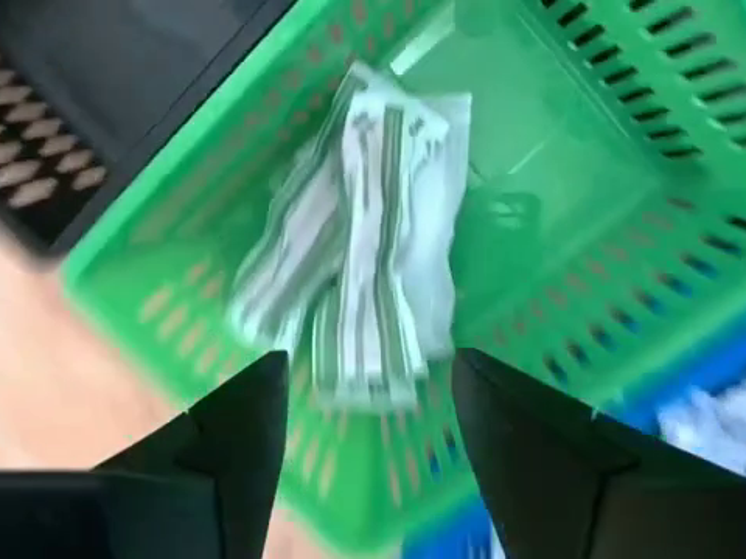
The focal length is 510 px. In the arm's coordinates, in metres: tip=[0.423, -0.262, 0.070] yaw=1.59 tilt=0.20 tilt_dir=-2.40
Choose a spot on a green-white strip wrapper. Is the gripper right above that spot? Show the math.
Green-white strip wrapper: pixel (364, 266)
Spot straight below the gripper: (375, 320)
Error right in the picture ≈ -0.004 m
Error up in the picture ≈ 0.017 m
Picture right, in the arm's axes = (cos(yaw), sin(yaw)) = (cos(1.59), sin(1.59)) = (-0.019, 1.000)
Picture up, in the arm's axes = (-sin(yaw), cos(yaw)) = (-1.000, -0.019)
Move = error right * picture right + error up * picture up = -0.004 * (-0.019, 1.000) + 0.017 * (-1.000, -0.019) = (-0.017, -0.004) m
Goal = tip + move = (0.423, -0.262) + (-0.017, -0.004) = (0.406, -0.266) m
Distance to move = sqrt((-0.017)^2 + (-0.004)^2) = 0.017 m
Lined up (within 0.02 m)? 0.017 < 0.02, so yes
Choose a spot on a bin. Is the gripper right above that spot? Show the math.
Bin: pixel (568, 185)
Spot straight below the gripper: (375, 320)
Error right in the picture ≈ 0.058 m
Error up in the picture ≈ 0.039 m
Picture right, in the arm's axes = (cos(yaw), sin(yaw)) = (cos(1.59), sin(1.59)) = (-0.019, 1.000)
Picture up, in the arm's axes = (-sin(yaw), cos(yaw)) = (-1.000, -0.019)
Move = error right * picture right + error up * picture up = 0.058 * (-0.019, 1.000) + 0.039 * (-1.000, -0.019) = (-0.040, 0.057) m
Goal = tip + move = (0.423, -0.262) + (-0.040, 0.057) = (0.383, -0.205) m
Distance to move = sqrt((-0.040)^2 + 0.057^2) = 0.070 m
Lined up (within 0.02 m)? 0.070 >= 0.02, so no
